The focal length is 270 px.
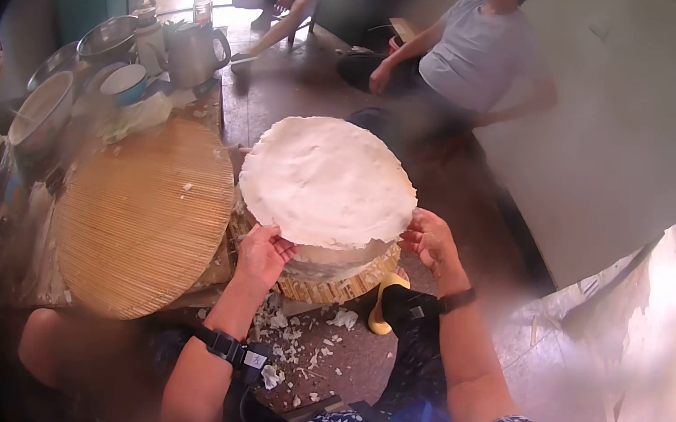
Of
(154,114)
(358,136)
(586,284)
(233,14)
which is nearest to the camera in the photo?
(154,114)

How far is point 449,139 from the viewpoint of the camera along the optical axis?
1173mm

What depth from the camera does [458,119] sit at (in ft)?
3.493

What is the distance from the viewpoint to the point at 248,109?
119.9 centimetres

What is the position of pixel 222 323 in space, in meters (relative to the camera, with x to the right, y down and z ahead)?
(-0.162, 0.155, 0.331)

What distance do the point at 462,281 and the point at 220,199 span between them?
1.409 ft

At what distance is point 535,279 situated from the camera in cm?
99.3

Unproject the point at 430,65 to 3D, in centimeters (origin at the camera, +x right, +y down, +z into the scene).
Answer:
(32.5, -53.2, 85.0)

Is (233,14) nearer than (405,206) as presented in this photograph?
No

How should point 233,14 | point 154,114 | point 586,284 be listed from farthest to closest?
point 233,14, point 586,284, point 154,114

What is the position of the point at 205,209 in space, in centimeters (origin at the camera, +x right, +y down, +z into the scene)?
(-22.8, -0.1, 42.9)

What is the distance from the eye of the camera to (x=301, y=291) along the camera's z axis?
0.595 m

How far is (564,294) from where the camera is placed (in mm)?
1050

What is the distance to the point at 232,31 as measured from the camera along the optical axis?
5.100 feet

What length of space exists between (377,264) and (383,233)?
8.31 inches

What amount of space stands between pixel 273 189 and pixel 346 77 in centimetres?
74.9

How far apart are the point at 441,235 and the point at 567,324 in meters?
1.269

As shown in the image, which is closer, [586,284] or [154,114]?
[154,114]

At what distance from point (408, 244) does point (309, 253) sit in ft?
0.617

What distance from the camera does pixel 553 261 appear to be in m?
0.957

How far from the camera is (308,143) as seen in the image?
1.901 feet

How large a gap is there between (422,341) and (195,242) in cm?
41.7

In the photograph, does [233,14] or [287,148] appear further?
[233,14]
